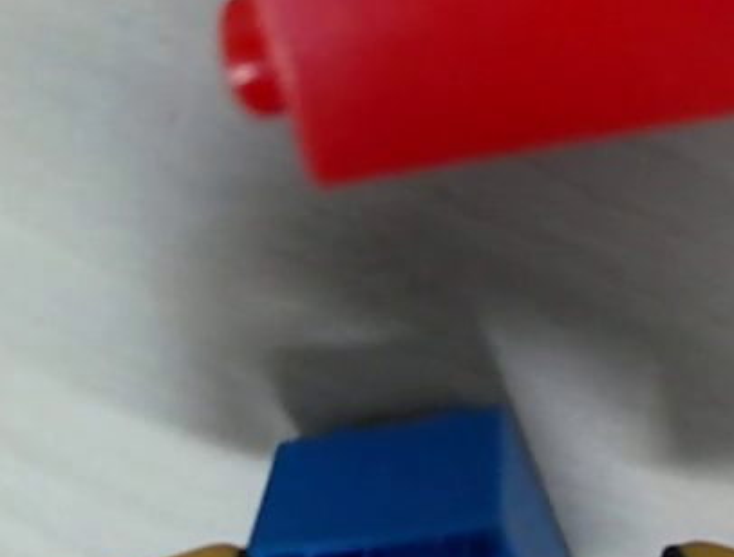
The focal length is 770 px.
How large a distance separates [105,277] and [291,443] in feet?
0.108

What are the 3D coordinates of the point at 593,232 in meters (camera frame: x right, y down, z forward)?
(0.025, -0.005, 0.081)

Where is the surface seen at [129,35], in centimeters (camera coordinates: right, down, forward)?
(-2.7, -2.6, 7.7)

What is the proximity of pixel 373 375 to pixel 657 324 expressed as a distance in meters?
0.036

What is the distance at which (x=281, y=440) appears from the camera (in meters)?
0.109

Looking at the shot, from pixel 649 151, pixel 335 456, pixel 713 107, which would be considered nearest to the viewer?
pixel 713 107

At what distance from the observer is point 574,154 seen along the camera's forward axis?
7.7 cm

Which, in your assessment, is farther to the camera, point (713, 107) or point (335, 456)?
point (335, 456)

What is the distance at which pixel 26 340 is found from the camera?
0.107 m

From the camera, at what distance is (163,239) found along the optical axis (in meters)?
0.092

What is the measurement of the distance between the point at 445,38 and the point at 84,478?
4.40 inches

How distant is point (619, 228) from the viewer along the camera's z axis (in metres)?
0.081

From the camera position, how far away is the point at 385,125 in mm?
44

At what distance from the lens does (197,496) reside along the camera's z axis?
0.121 meters

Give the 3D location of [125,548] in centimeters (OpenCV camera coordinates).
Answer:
(-4.8, 5.3, 13.6)

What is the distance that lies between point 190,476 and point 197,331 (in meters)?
0.031

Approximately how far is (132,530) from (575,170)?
104 millimetres

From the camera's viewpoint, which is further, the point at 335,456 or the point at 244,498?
the point at 244,498

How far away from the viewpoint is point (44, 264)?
98mm

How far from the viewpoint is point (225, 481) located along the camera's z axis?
0.384 ft

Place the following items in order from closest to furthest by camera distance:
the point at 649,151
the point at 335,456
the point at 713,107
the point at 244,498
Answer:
the point at 713,107 < the point at 649,151 < the point at 335,456 < the point at 244,498

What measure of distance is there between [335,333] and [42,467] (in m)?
0.070

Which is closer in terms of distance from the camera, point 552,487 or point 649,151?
point 649,151
